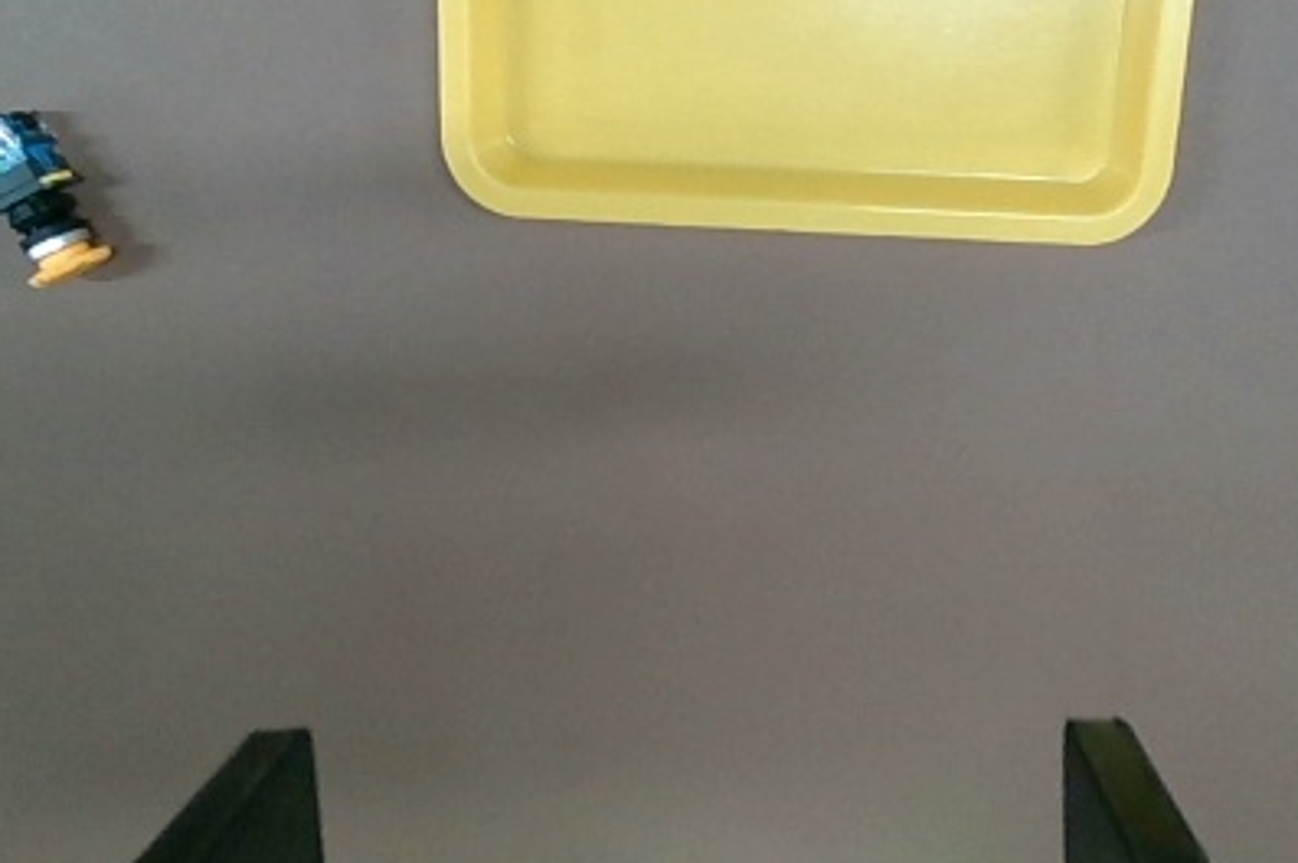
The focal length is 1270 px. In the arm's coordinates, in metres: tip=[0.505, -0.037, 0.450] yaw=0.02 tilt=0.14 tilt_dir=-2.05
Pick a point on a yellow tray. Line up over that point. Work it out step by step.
Yellow tray: at (802, 197)
Spot straight below the gripper: (806, 193)
Offset right in the image ≈ -0.002 m
Offset up in the image ≈ -0.002 m
Image right, in the arm's axes = (cos(yaw), sin(yaw)) = (cos(0.02), sin(0.02)) = (1.000, 0.020)
Image up, in the arm's axes = (-sin(yaw), cos(yaw)) = (-0.020, 1.000)
Move = offset right × image right + offset up × image up = -0.002 × (1.000, 0.020) + (-0.002) × (-0.020, 1.000) = (-0.002, -0.002) m
Target = tip + move = (0.505, -0.037) + (-0.002, -0.002) = (0.503, -0.039) m
Length of the move = √((-0.002)² + (-0.002)²) = 0.003 m
Lined up before the move (within 0.02 m)? 0.003 < 0.02, so yes
